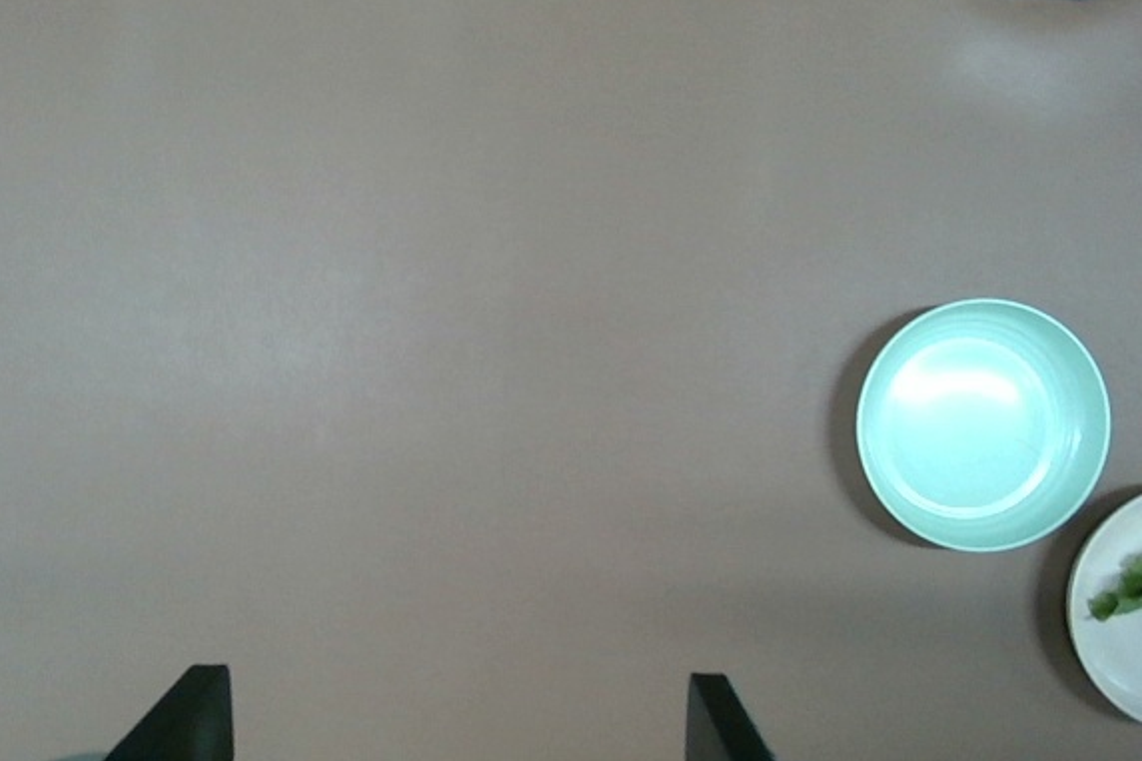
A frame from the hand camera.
<question>Give me the direct distance from the beige-pink plate located at (1097,638) to the mint-green plate located at (985,424).</question>
<answer>7.7 inches</answer>
<question>Guess how far the mint-green plate located at (985,424) is from the lens.</question>
<answer>24.5 inches</answer>
<question>Would you mind estimating how wide the mint-green plate located at (985,424) is?</question>
<answer>7.9 inches</answer>
